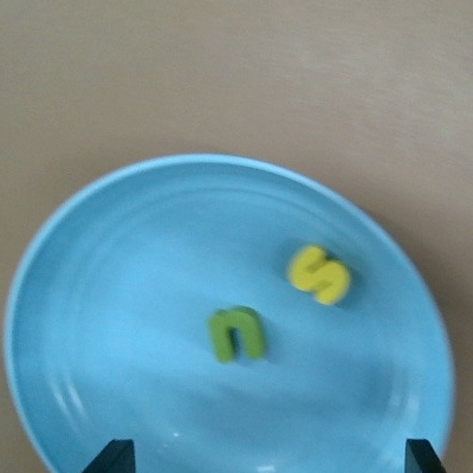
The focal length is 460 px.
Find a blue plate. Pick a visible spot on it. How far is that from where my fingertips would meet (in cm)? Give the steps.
Where the fingertips would meet: pixel (271, 449), depth: about 16.4 cm
Blue plate: pixel (271, 453), depth: about 22.4 cm
Forward = object depth - fingertip depth = 22.4 - 16.4 = 6.0 cm
Right of the fingertips: about -0.4 cm
Down from the fingertips: about 2.5 cm
Distance = sqrt(forward^2 + right^2 + down^2) = sqrt(6.0^2 + (-0.4)^2 + 2.5^2) = 6.5 cm
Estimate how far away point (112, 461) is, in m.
0.13
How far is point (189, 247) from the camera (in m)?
0.20
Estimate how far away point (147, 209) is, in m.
0.20
